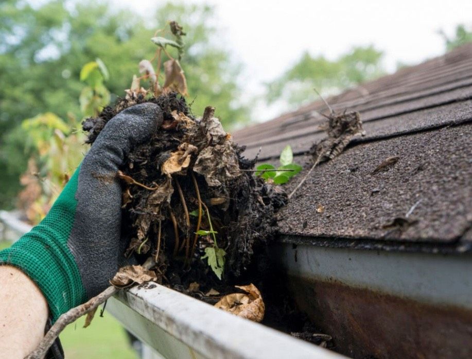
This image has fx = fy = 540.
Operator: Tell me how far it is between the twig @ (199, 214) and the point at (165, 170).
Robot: 55 millimeters
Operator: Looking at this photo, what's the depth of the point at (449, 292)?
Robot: 379 millimeters
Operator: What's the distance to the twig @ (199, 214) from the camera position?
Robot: 534 millimeters
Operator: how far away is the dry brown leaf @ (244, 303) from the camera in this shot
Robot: 504 millimeters
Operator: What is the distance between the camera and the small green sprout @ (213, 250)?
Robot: 538 millimeters
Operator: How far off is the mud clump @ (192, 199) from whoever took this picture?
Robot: 546 millimeters
